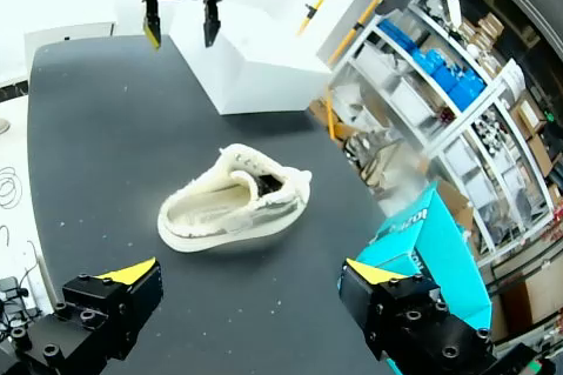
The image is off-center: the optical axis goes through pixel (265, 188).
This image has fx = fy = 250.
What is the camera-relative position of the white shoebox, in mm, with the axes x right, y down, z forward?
(9, -211, 447)
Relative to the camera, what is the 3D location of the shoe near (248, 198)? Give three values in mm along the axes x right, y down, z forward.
(-8, 27, 342)
